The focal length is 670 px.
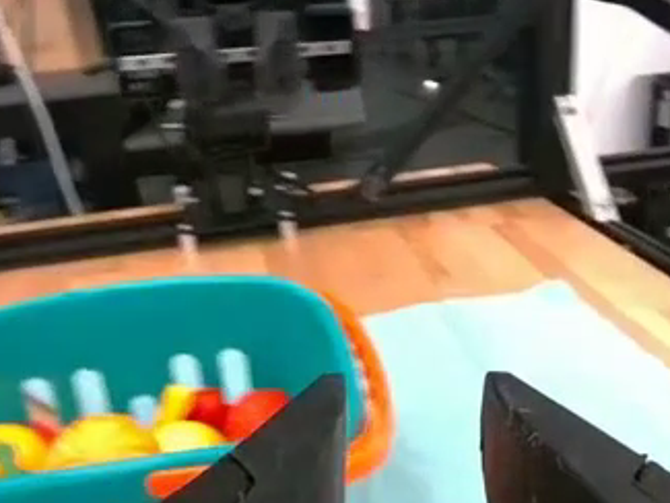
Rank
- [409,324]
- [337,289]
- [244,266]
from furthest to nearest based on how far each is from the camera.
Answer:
[244,266] → [337,289] → [409,324]

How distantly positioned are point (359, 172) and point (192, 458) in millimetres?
880

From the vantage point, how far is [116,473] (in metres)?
0.214

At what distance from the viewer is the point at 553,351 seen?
44.9 cm

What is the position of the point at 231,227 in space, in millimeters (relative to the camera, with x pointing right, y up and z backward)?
(-112, 25, -737)

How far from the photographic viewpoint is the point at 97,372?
1.210ft

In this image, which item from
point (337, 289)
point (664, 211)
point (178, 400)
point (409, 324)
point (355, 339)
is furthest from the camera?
point (664, 211)

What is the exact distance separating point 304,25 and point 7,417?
1.158ft

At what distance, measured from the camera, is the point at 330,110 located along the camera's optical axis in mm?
1071

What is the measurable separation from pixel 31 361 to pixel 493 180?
23.12 inches

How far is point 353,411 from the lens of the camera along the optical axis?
10.03 inches

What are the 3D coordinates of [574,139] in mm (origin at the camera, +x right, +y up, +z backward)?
(262, 123, -729)

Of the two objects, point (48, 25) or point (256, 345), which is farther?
point (48, 25)

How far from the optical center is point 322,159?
3.495 ft

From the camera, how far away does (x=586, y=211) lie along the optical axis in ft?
2.321

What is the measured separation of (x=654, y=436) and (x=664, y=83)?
401.0 cm

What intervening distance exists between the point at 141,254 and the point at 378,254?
26.1cm

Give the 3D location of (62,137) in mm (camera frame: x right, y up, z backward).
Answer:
(-414, 173, -1038)

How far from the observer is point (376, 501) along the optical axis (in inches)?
12.99

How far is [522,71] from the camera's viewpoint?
76.2 cm

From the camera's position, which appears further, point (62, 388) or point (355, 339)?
point (62, 388)

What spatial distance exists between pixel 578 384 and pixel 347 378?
20.0 cm
